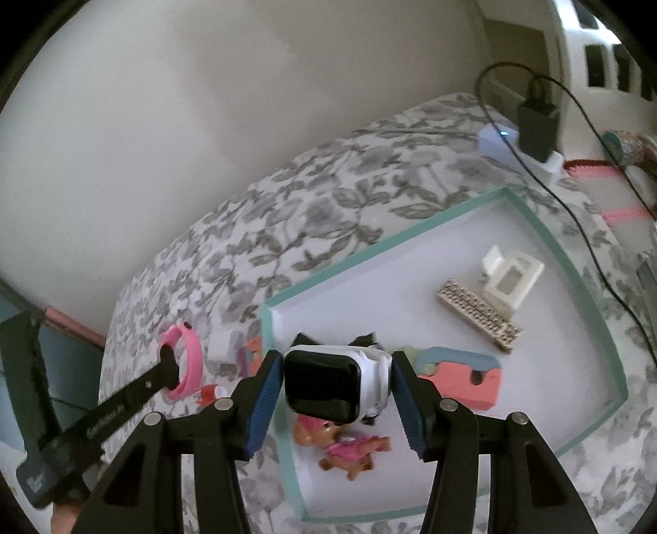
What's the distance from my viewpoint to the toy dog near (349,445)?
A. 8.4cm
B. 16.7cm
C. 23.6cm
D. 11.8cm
B
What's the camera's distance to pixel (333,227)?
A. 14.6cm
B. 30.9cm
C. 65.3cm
B
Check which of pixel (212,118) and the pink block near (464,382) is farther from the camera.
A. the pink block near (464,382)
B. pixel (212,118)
B
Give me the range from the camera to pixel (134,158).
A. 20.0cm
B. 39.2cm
B
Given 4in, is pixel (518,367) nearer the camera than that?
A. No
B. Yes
A
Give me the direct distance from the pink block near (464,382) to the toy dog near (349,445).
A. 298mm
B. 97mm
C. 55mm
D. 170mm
B
